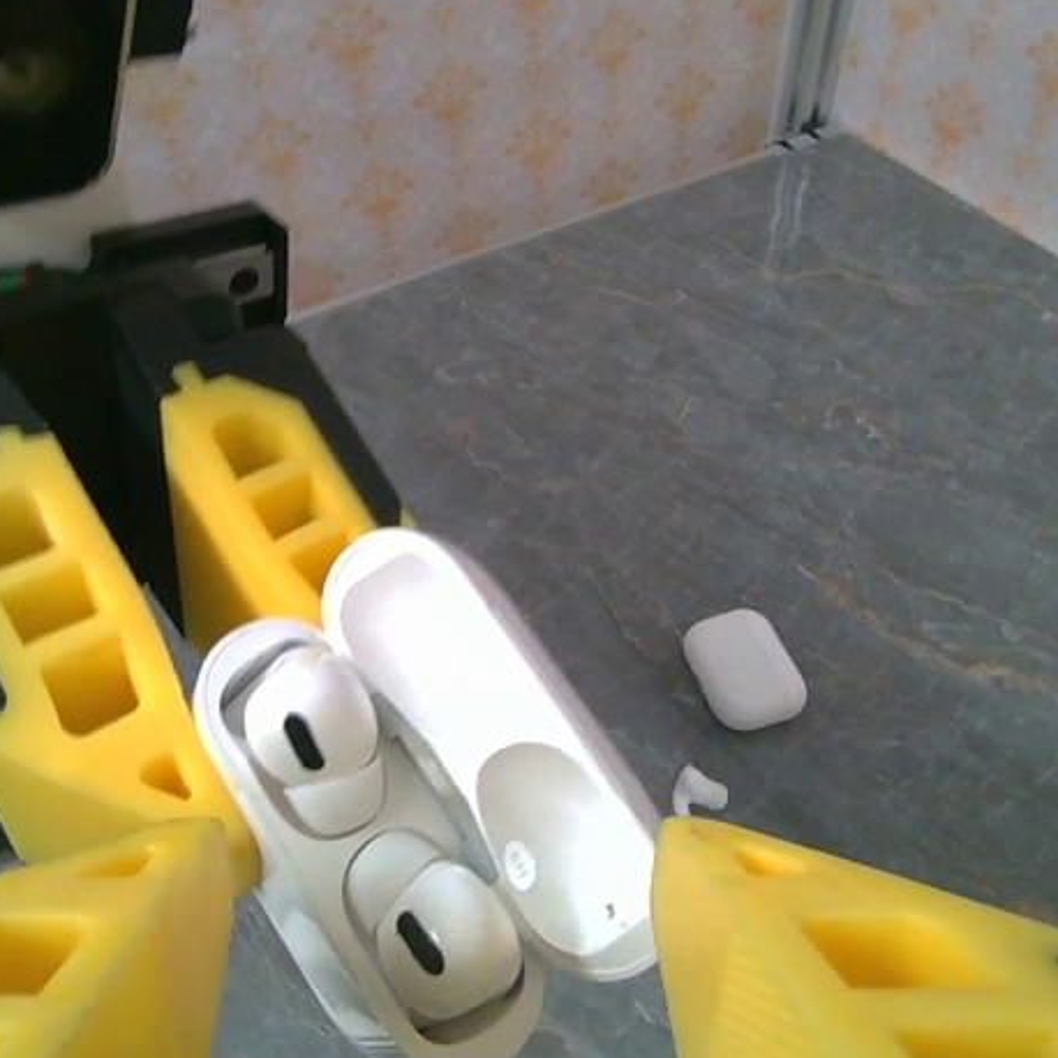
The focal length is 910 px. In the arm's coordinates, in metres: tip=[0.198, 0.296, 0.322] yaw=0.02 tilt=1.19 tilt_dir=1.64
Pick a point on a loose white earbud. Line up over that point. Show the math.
Loose white earbud: pixel (698, 788)
Where the gripper would land: (459, 905)
Gap right in the picture ≈ 0.078 m
Gap up in the picture ≈ 0.141 m
Picture right, in the arm's axes = (cos(yaw), sin(yaw)) = (cos(0.02), sin(0.02)) = (1.000, 0.020)
Picture up, in the arm's axes = (-sin(yaw), cos(yaw)) = (-0.020, 1.000)
Move = gap right × picture right + gap up × picture up = 0.078 × (1.000, 0.020) + 0.141 × (-0.020, 1.000) = (0.075, 0.143) m
New position = tip + move = (0.198, 0.296) + (0.075, 0.143) = (0.273, 0.439) m
Length of the move = √(0.075² + 0.143²) = 0.161 m
Lined up before moving (within 0.02 m)? 0.161 ≥ 0.02, so no
